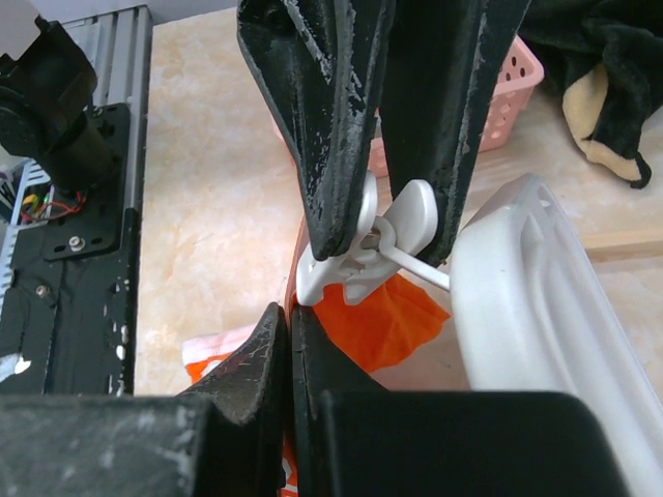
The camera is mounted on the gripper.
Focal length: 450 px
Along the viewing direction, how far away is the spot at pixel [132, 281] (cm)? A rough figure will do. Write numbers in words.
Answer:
thirty-eight centimetres
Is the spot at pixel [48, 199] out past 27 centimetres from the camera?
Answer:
yes
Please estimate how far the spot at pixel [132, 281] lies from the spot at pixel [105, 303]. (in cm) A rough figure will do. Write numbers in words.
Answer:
three centimetres
